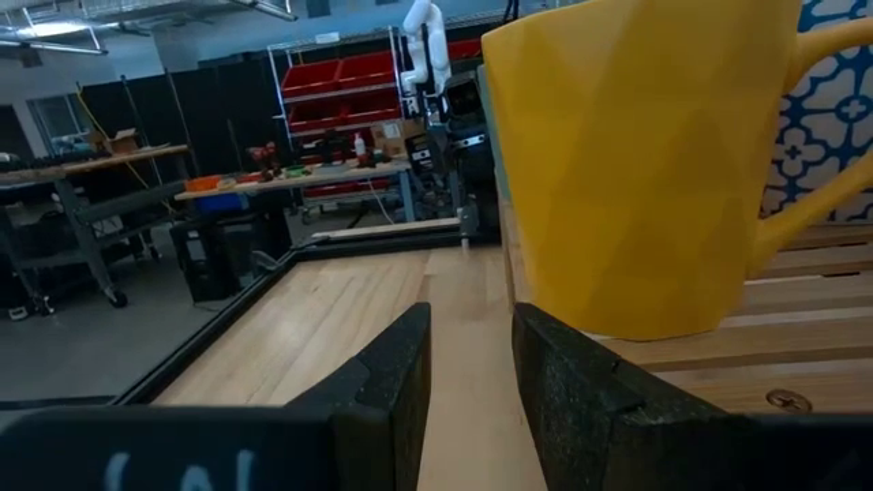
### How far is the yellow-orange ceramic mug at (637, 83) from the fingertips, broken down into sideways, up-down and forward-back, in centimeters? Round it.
Right: 4 cm; up: 6 cm; forward: 2 cm.

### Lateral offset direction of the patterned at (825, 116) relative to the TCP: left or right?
Right.

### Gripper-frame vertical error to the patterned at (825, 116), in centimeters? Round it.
Up: 5 cm.

